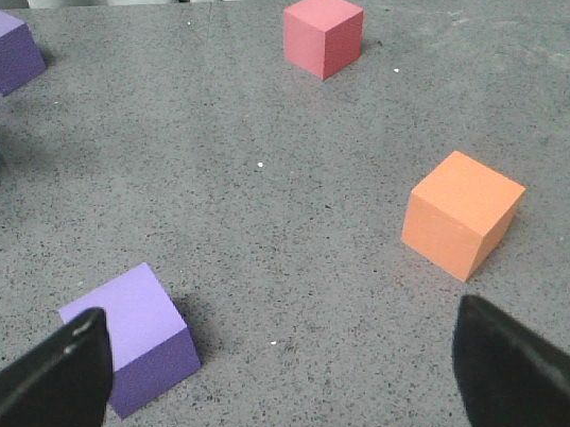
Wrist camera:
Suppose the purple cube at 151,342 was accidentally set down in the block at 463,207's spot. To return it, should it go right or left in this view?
left

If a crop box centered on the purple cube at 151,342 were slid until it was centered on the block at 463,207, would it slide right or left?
right

